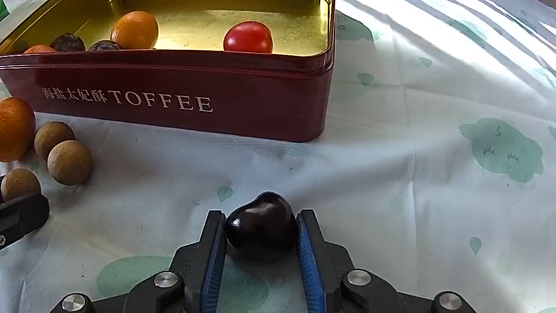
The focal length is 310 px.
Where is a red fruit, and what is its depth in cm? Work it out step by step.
Pixel: (245, 36)
Edges: (225, 35), (271, 38)
Size in pixels = √((271 - 225)² + (38 - 35)²) = 46 px
Real size ≈ 2.9 cm
Depth = focal length · real size / size in pixels = 310 · 2.9 / 46 = 19.5 cm
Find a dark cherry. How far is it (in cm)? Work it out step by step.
Pixel: (262, 230)
Edges: (234, 248), (292, 212)
Size in pixels = √((292 - 234)² + (248 - 212)²) = 68 px
Real size ≈ 2.6 cm
Depth = focal length · real size / size in pixels = 310 · 2.6 / 68 = 11.9 cm
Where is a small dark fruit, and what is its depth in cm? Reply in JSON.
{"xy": [66, 41], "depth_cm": 19.9}
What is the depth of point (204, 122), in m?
0.16
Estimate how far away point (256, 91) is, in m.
0.14
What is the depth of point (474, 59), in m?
0.21
